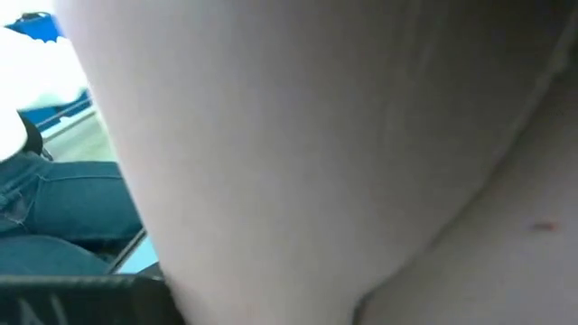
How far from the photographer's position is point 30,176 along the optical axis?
59.0 cm

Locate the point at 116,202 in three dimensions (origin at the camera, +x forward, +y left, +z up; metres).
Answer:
(0.549, 0.329, -0.075)

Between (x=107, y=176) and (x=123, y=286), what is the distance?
64.7 centimetres

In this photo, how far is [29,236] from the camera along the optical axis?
1.754 ft

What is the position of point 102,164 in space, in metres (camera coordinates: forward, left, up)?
(0.616, 0.400, -0.003)

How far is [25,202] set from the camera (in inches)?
21.96

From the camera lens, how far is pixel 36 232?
0.559m

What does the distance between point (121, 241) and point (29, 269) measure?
0.131 m

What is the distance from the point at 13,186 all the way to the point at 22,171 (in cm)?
4.2

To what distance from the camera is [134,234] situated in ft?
1.772

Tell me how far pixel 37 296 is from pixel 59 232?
0.675 metres

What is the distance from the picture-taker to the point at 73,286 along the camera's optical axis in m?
0.034

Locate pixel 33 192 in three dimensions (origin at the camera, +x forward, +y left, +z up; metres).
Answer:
(0.579, 0.516, -0.059)

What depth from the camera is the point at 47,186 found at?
0.592 meters

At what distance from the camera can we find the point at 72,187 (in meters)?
0.581

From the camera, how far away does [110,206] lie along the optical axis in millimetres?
549
